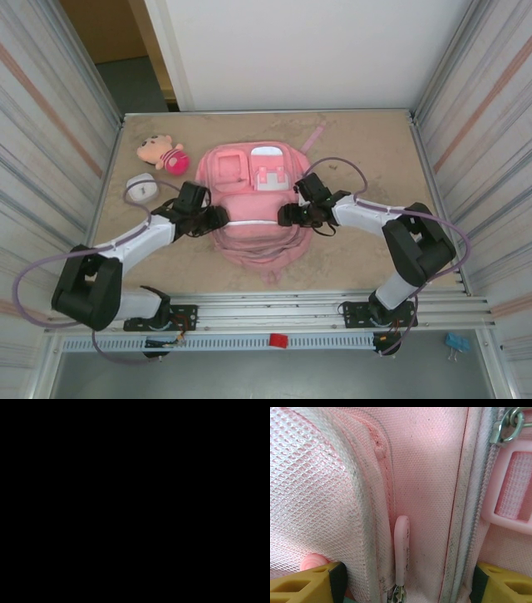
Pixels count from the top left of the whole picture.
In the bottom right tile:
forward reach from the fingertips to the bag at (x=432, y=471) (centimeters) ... 1.2
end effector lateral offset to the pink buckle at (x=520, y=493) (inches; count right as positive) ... +1.8
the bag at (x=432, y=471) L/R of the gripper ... right
